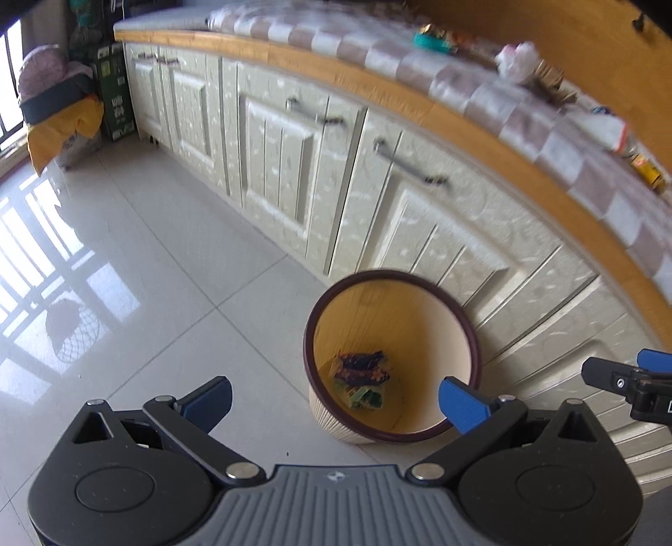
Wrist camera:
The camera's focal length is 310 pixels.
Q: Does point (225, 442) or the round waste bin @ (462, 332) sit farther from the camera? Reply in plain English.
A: Between point (225, 442) and the round waste bin @ (462, 332), the more distant from the lens is point (225, 442).
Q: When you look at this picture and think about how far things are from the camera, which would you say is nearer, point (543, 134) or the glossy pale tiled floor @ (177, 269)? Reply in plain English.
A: Checking point (543, 134) against the glossy pale tiled floor @ (177, 269), the one with less depth is point (543, 134).
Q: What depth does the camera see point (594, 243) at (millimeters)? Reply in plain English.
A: Point (594, 243) has a depth from the camera of 222 millimeters.
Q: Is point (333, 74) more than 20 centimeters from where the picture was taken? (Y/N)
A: Y
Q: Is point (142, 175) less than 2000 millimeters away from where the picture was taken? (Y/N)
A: Y
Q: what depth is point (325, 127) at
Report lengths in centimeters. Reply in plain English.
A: The estimated depth of point (325, 127) from the camera is 41.0 centimeters.
